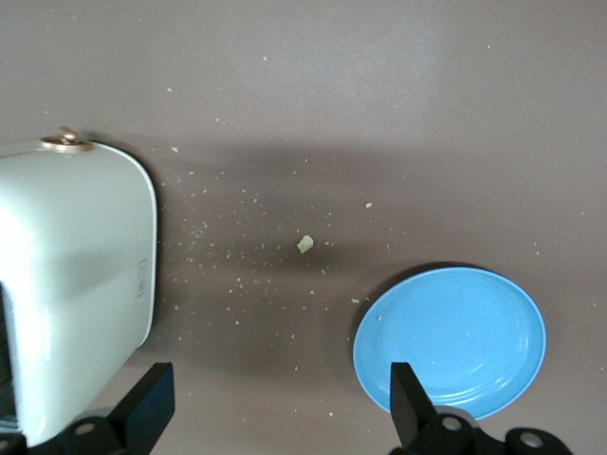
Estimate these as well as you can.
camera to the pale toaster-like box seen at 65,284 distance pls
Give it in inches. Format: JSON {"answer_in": 9.7}
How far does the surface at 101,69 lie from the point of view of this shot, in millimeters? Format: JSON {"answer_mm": 334}
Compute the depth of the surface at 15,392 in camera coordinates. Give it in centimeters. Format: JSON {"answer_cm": 25.7}
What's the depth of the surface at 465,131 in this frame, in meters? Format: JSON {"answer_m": 0.335}
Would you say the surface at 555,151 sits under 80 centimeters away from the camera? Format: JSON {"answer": true}
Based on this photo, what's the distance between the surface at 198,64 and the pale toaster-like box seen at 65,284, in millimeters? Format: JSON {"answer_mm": 214}
